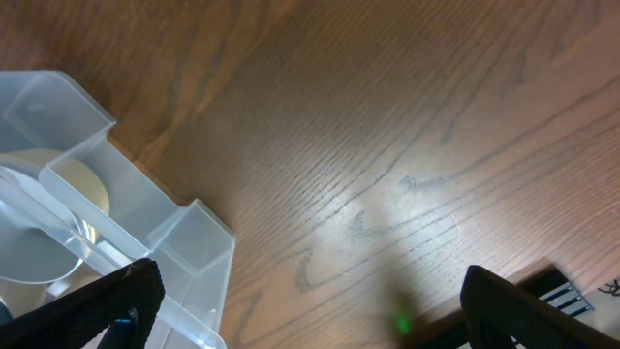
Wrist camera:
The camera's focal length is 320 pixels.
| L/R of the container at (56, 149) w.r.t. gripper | Left |
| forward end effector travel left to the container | 20.9 cm |
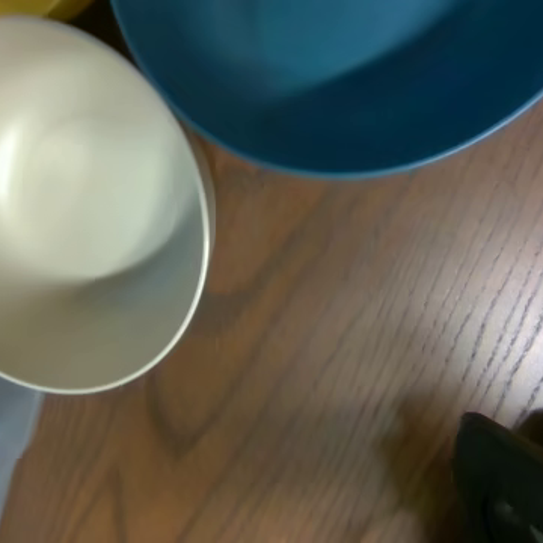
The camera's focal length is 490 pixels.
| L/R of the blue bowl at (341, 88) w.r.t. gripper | Right |
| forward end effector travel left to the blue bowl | 16.1 cm |
